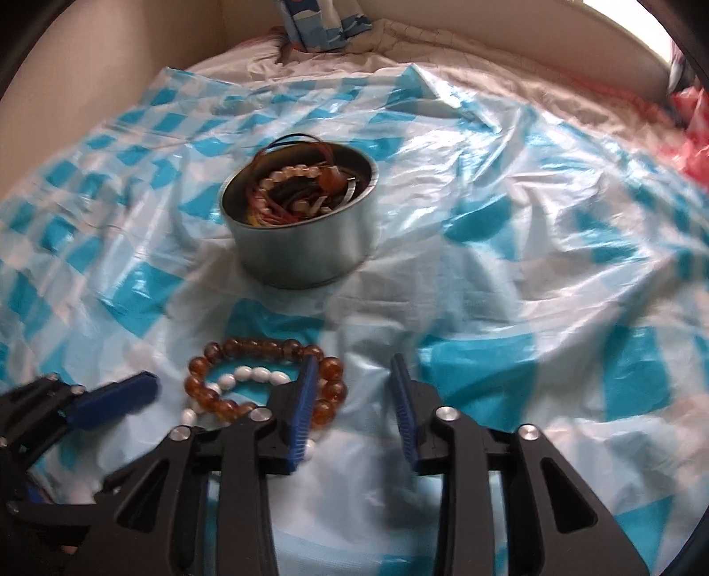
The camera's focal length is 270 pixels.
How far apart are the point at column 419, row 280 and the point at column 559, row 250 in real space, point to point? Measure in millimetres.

99

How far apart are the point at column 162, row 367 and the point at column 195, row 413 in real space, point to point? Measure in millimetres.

38

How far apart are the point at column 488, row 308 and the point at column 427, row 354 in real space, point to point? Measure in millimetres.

42

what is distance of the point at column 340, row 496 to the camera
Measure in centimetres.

8.5

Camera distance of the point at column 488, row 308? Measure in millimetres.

131

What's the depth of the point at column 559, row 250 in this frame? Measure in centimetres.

13.6

